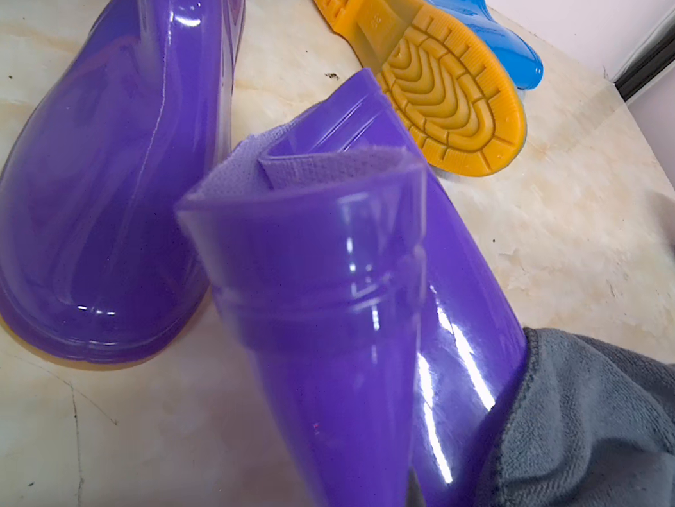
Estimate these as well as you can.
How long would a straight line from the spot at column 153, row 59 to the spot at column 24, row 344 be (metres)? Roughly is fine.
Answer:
Approximately 0.11 m.
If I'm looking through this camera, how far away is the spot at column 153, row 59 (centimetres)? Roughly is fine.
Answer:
That's 16 cm.
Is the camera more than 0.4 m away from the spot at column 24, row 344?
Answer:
No
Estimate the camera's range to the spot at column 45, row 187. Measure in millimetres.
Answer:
About 155 mm from the camera.
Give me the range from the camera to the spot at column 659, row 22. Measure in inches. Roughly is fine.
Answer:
It's roughly 28 in from the lens.
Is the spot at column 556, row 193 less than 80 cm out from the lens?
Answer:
Yes
